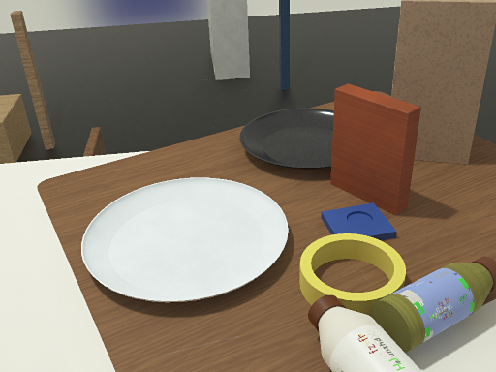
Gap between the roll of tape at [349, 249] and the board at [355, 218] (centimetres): 0.7
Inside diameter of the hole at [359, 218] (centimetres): 2.8
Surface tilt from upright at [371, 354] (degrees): 74
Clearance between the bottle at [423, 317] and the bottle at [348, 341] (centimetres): 1.4
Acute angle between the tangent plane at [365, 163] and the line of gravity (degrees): 0
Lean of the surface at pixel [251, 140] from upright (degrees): 63
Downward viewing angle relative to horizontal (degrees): 31
